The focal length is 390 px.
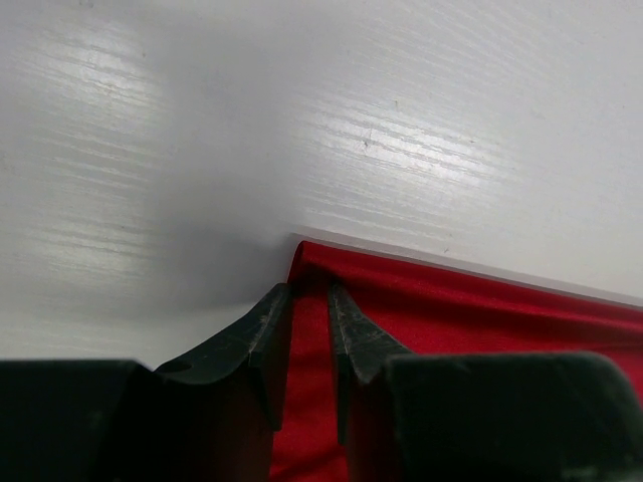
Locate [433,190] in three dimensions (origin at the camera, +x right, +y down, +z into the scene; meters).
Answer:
(0.043, -0.022, 0.154)

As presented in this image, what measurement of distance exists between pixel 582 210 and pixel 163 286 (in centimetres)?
18.2

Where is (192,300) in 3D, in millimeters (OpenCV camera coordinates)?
(-49, 20, 144)

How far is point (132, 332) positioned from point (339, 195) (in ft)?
0.299

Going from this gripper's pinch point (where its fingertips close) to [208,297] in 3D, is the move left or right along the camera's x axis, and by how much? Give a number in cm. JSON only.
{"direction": "left", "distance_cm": 3.7}

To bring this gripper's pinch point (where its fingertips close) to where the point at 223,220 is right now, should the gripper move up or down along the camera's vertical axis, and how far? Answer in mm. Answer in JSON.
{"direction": "up", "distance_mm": 25}

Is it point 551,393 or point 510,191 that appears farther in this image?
point 510,191

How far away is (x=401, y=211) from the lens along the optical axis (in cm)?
15.3

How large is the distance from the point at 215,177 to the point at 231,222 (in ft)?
0.055

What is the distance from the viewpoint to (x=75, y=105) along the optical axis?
0.113 m

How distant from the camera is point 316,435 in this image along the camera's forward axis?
0.179 meters

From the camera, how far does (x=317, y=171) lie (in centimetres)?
13.9

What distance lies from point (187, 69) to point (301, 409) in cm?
13.9

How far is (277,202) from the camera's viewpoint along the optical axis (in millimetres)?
139

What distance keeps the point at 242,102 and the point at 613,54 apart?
0.475 feet

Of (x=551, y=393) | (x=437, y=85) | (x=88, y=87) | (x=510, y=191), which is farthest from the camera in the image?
(x=510, y=191)

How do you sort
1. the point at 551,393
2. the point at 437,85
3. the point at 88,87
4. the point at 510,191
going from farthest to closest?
1. the point at 510,191
2. the point at 437,85
3. the point at 88,87
4. the point at 551,393

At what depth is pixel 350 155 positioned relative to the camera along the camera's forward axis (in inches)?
5.49

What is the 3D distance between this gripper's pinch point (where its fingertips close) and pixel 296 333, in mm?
21

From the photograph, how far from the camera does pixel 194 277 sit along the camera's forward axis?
14.1cm

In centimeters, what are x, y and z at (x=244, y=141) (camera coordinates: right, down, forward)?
(-2.6, -3.5, 12.8)

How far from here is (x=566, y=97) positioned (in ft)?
0.505

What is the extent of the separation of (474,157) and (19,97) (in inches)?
5.93

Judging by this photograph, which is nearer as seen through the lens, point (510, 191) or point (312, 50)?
point (312, 50)

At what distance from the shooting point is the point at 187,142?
0.407 ft

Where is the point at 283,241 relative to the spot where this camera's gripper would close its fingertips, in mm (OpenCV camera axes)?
(-9, -18, -4)
